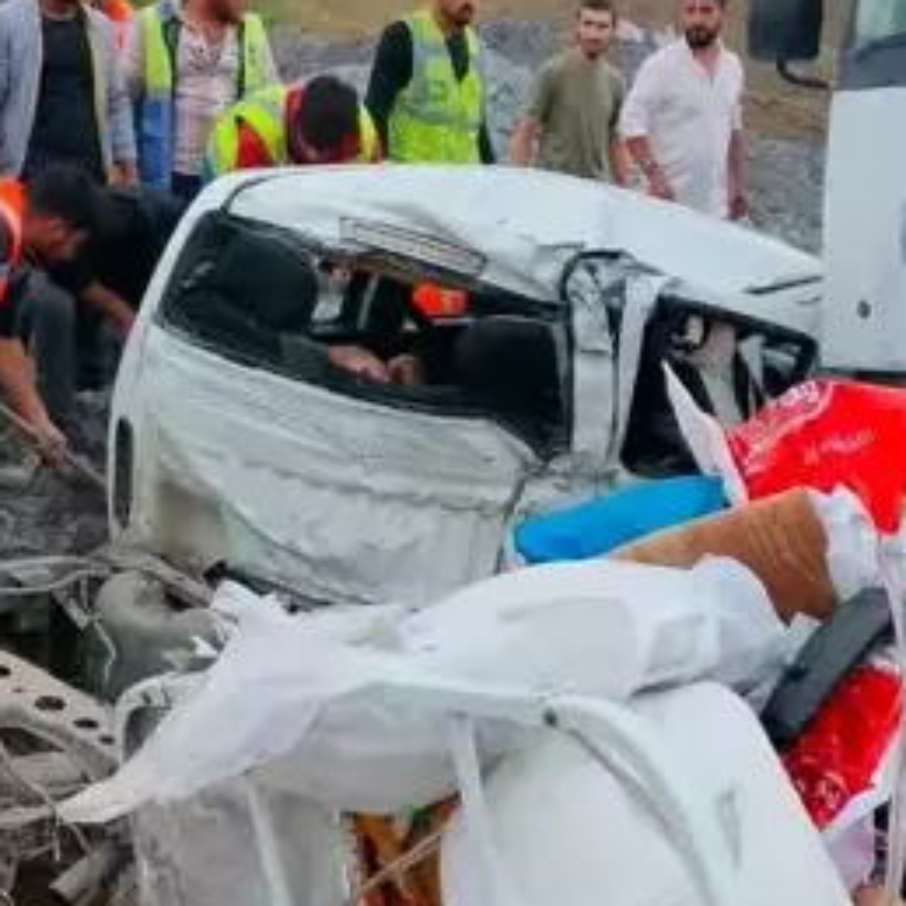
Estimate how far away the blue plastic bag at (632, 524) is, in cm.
344.5
